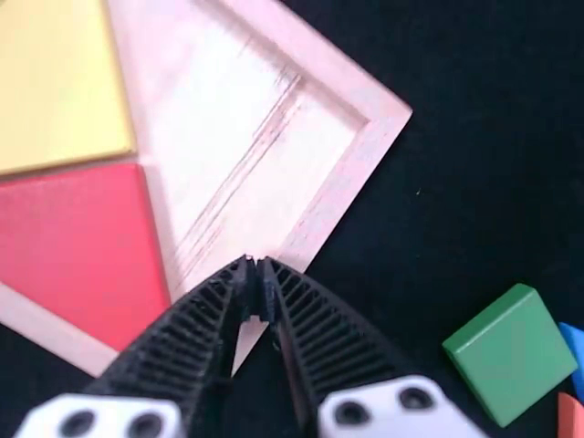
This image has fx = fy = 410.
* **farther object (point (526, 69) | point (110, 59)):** point (526, 69)
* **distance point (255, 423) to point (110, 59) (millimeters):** 123
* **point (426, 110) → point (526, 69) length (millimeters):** 38
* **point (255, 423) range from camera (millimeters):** 137
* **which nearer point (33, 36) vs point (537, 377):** point (33, 36)
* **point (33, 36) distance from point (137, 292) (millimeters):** 79
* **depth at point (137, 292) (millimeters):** 127
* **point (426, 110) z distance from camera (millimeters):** 139
